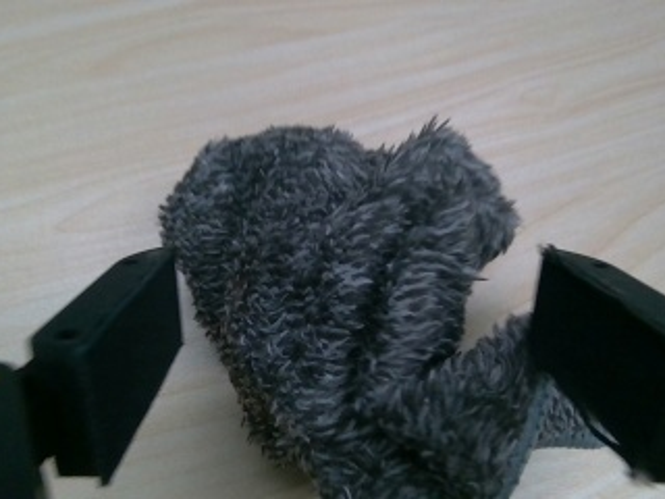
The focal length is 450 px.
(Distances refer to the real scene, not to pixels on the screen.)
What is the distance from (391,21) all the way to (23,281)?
187mm

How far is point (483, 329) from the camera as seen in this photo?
6.19 inches

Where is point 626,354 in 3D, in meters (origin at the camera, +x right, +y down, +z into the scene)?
(0.045, 0.016, 0.071)

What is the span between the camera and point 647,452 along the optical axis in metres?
0.07

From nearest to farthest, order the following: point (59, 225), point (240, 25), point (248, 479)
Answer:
point (248, 479) → point (59, 225) → point (240, 25)

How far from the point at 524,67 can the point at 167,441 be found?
8.29 inches

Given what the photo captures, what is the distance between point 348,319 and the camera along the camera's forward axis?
8.5cm

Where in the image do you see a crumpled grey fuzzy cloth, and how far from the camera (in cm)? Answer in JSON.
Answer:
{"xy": [348, 312], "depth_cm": 8.5}

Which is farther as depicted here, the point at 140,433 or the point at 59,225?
the point at 59,225

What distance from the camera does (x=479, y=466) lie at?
0.274 ft

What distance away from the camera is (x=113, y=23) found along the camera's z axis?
19.3cm

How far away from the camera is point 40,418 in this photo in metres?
0.06

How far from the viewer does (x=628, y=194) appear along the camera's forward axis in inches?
7.32

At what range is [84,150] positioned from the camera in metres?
0.17

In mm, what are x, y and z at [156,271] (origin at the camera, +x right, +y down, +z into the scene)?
(-33, 4, 84)

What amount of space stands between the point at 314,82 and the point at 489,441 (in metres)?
0.16

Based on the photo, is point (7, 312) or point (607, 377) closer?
point (607, 377)

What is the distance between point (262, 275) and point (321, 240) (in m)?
0.01
